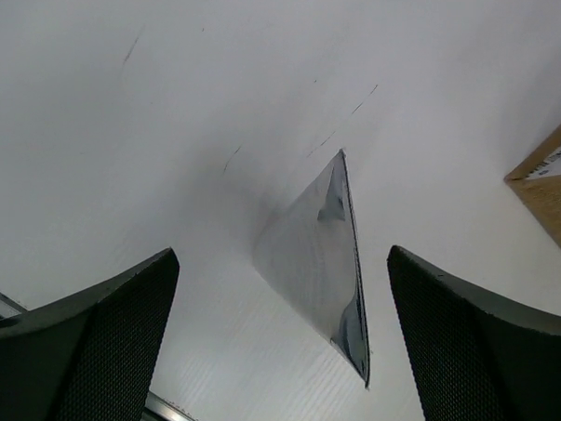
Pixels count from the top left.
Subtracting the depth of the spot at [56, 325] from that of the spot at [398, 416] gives 23.0 centimeters.
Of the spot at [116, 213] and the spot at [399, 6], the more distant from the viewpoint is the spot at [399, 6].
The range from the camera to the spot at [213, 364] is 29.1 centimeters.
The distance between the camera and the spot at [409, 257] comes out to 12.7 centimeters.
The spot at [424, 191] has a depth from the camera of 33.1 centimeters.
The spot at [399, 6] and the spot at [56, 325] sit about 38.8 centimeters from each other.
